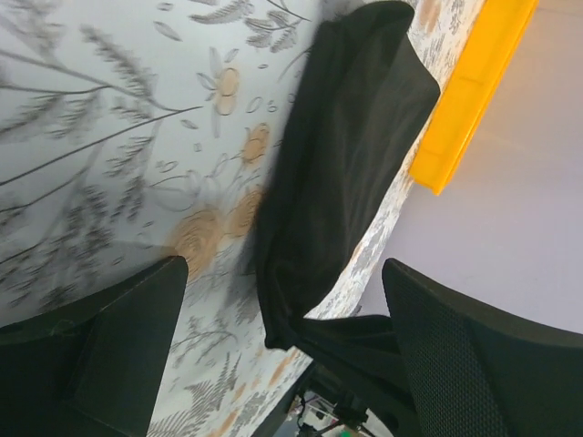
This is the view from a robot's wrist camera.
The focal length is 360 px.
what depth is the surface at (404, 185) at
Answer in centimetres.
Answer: 66.6 centimetres.
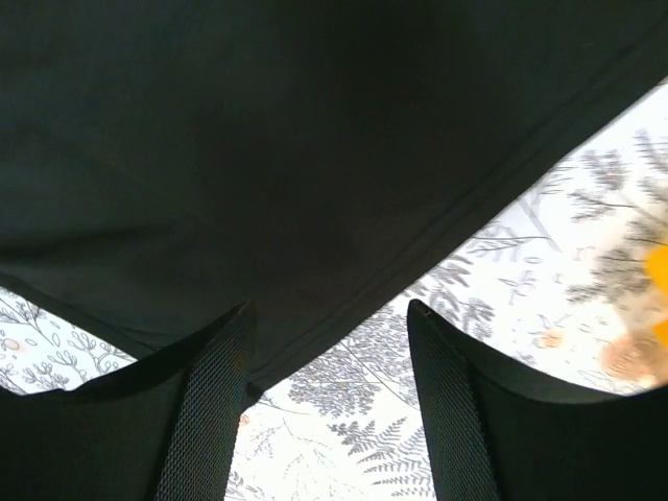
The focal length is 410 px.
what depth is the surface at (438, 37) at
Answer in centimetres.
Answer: 14.5 centimetres.
